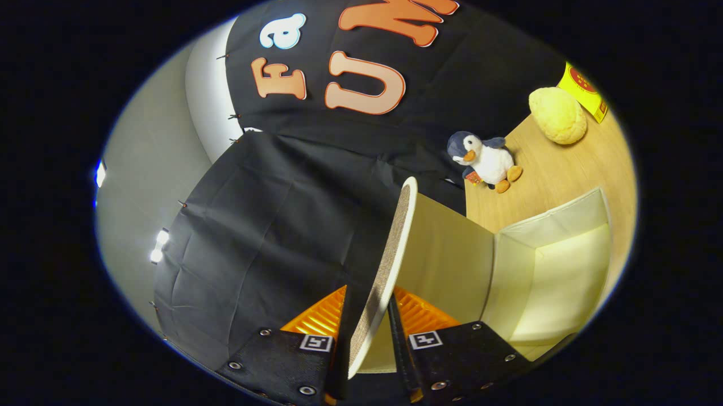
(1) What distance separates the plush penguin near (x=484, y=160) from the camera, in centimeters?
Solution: 39.6 cm
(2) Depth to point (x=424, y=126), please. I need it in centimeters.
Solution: 66.5 cm
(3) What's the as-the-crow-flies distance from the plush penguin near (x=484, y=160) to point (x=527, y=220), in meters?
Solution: 0.282 m
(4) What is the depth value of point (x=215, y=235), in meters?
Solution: 0.686 m
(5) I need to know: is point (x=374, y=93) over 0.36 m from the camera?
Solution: yes
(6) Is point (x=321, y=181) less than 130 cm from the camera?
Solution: yes
